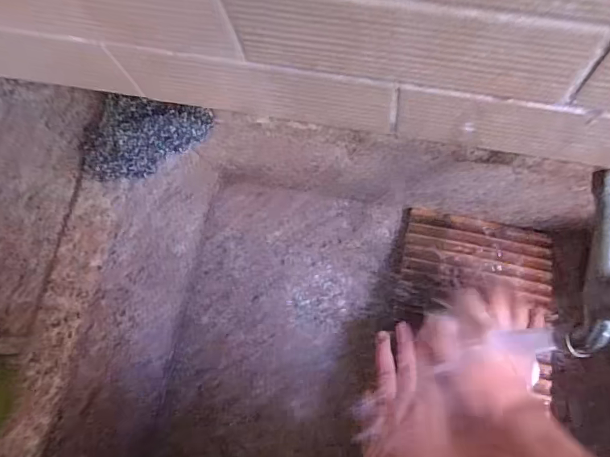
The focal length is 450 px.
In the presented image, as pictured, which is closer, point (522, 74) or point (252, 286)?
point (522, 74)

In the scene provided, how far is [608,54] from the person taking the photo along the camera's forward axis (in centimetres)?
16.1

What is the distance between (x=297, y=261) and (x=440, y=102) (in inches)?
15.55

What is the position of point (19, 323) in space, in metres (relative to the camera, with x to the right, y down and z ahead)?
(-0.215, 0.074, 0.367)

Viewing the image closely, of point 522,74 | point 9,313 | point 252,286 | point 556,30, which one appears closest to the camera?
point 556,30

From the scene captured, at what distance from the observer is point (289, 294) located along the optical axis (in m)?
0.578

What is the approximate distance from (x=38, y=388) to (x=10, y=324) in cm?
5.4

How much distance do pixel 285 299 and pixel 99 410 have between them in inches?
9.09

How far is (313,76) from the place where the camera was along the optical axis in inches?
8.88

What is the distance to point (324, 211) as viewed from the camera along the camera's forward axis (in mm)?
601

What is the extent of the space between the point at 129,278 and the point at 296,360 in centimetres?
21.8

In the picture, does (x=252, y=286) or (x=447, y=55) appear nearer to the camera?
(x=447, y=55)

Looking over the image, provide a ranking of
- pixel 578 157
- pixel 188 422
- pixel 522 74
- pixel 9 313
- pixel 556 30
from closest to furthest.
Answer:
pixel 556 30, pixel 522 74, pixel 578 157, pixel 9 313, pixel 188 422

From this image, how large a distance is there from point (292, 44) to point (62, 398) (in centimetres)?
33.8

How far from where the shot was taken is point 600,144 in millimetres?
214

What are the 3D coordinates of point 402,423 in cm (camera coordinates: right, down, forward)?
(9.4, 18.7, 41.1)

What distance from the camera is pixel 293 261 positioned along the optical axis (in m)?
0.592

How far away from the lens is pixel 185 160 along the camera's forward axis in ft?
1.765

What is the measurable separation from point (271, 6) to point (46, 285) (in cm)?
30.9

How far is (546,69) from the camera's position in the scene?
0.580ft

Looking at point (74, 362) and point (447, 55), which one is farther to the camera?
point (74, 362)

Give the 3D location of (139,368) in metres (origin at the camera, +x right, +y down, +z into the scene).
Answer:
(-0.177, 0.153, 0.505)

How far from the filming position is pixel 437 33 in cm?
17.4
